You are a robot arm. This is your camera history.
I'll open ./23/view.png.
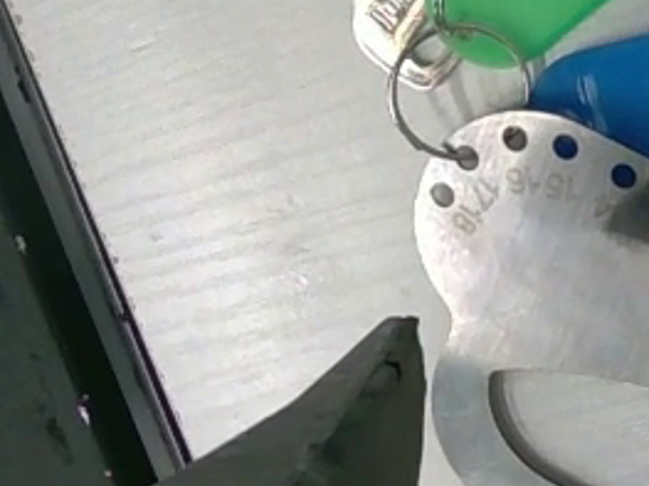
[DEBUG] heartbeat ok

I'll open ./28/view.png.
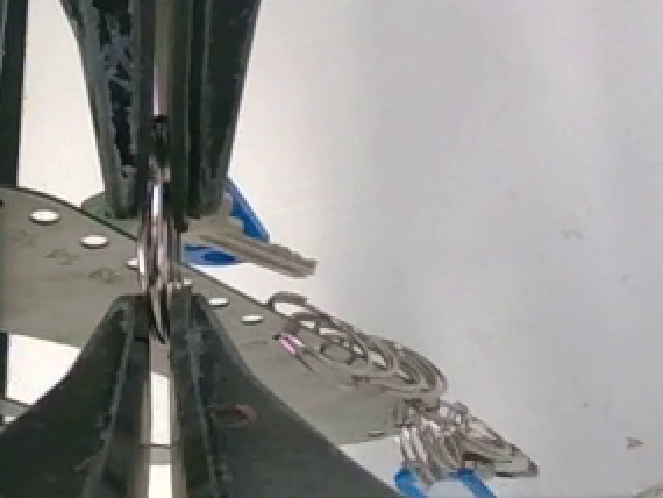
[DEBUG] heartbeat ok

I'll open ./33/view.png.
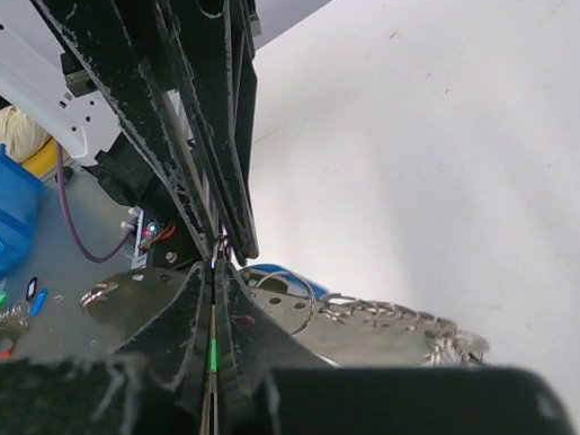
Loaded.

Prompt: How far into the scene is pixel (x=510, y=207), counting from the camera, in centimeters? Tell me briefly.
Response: 39.5 cm, roughly.

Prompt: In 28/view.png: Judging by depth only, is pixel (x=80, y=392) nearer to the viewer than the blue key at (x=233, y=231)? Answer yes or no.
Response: Yes.

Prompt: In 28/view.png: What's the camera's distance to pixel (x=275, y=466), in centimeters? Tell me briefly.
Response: Around 8.6 cm.

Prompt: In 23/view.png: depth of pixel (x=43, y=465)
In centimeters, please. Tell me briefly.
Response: Approximately 26.2 cm.

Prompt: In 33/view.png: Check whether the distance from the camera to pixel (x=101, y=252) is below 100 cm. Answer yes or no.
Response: Yes.

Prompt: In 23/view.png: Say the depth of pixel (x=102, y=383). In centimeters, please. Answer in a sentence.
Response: Pixel (x=102, y=383) sits about 24.9 cm away.

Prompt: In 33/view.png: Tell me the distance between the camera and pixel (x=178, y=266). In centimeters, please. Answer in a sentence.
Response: Pixel (x=178, y=266) sits about 55.7 cm away.

